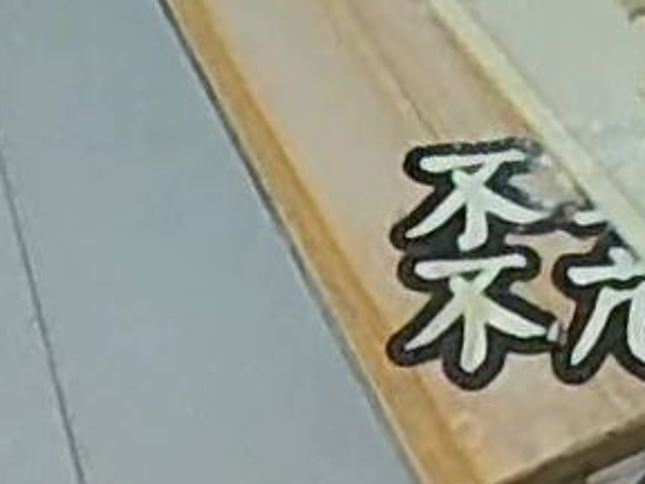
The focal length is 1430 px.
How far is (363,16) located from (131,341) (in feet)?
1.800

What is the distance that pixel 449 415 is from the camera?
1.031 feet

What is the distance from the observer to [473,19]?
0.386 meters

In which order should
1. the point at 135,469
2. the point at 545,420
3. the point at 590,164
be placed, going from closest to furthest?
the point at 545,420
the point at 590,164
the point at 135,469

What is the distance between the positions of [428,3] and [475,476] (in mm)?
147

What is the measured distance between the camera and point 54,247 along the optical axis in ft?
3.332

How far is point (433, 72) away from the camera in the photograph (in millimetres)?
374

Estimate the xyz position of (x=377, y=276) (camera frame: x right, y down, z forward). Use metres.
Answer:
(0.013, 0.008, 0.341)

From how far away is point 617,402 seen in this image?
309 millimetres

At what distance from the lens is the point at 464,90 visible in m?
0.369

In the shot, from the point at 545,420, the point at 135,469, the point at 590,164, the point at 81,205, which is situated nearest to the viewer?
the point at 545,420

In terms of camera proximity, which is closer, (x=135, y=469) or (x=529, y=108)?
(x=529, y=108)

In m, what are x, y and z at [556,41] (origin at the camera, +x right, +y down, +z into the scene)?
(0.062, -0.053, 0.374)

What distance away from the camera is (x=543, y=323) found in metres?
0.322

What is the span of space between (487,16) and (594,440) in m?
0.132

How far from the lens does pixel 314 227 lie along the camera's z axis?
348 mm

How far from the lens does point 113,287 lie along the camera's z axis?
0.931 meters

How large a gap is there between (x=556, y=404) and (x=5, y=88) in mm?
974

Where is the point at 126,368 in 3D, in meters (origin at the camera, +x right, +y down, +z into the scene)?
(-0.122, 0.079, 0.913)

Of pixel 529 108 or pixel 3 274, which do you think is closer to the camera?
pixel 529 108

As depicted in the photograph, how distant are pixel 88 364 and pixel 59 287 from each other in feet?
0.230

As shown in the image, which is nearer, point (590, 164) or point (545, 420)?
point (545, 420)

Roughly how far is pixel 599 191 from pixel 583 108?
0.028 metres
